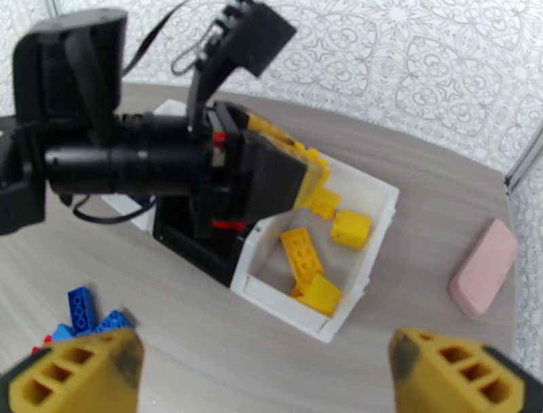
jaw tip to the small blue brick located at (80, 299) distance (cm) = 32.7
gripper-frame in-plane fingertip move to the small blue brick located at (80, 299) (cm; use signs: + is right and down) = (-24.7, 15.3)
